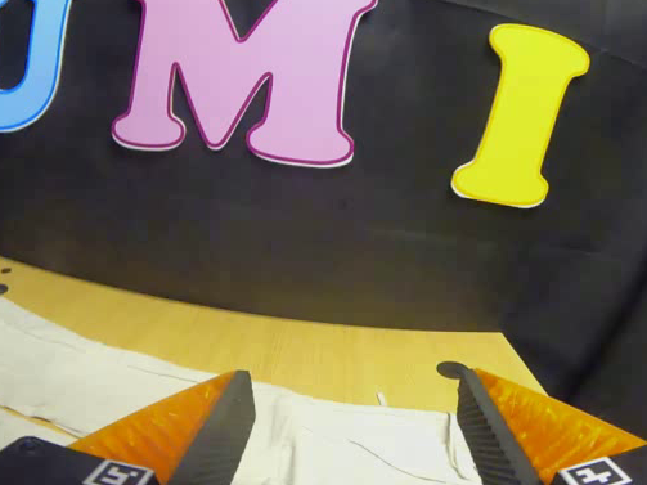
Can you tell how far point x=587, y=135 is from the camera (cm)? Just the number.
53.1

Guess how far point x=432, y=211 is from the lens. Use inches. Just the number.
23.3

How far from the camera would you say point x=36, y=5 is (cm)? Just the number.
41.2

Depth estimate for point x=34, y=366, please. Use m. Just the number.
0.449

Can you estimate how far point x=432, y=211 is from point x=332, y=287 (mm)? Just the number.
208

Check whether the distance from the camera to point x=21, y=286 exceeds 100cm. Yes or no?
No

